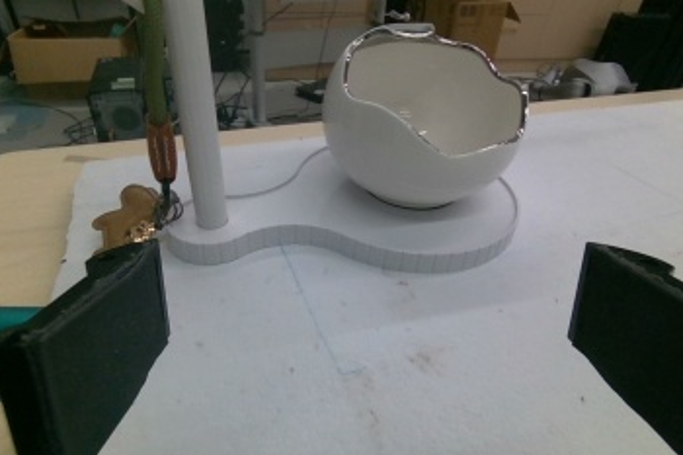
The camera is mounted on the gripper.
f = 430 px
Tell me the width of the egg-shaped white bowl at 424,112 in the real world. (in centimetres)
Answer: I'd put it at 12.3 centimetres.
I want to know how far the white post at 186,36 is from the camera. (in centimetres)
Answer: Approximately 20.3 centimetres.
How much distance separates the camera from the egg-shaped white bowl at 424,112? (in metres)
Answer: That's 0.336 metres.
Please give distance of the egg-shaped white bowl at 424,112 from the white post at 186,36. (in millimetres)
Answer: Roughly 198 millimetres.
